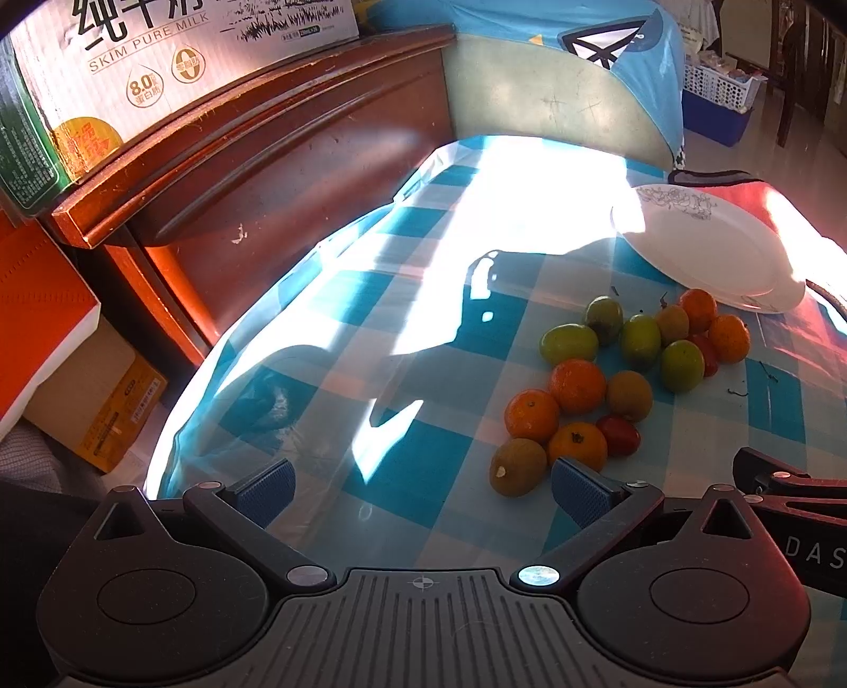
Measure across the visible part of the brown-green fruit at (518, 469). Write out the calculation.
Real span ≈ 2.9 cm
Edge pixels: (518, 438), (518, 496)
Apparent span = 496 - 438 = 58 px
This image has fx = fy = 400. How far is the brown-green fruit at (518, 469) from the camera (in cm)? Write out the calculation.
Distance = focal length * real span / apparent span = 400 * 2.9 / 58 = 20.0 cm
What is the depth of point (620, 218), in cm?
30.6
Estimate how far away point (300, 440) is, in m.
0.24
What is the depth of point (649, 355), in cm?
21.1
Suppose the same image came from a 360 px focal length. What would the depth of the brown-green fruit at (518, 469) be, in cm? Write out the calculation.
Distance = focal length * real span / apparent span = 360 * 2.9 / 58 = 18.0 cm
